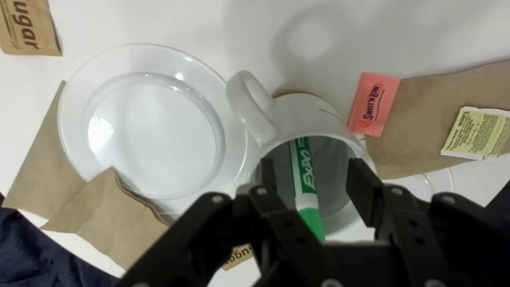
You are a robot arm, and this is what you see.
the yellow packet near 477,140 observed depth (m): 0.305
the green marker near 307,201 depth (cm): 21.4
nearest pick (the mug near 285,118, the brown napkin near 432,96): mug
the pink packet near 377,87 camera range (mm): 279
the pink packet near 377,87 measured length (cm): 6.0
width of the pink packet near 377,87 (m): 0.037
